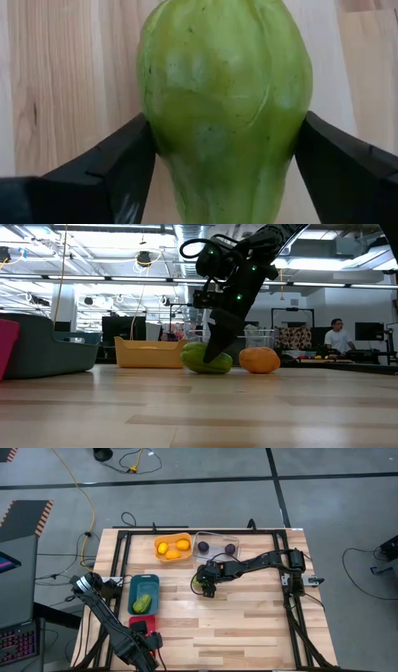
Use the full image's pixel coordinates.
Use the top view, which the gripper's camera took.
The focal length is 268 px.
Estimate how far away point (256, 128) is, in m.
0.085
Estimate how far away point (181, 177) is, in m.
0.094
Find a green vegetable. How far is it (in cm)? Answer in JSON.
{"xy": [225, 85], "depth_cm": 8.2}
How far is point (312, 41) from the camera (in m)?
0.148
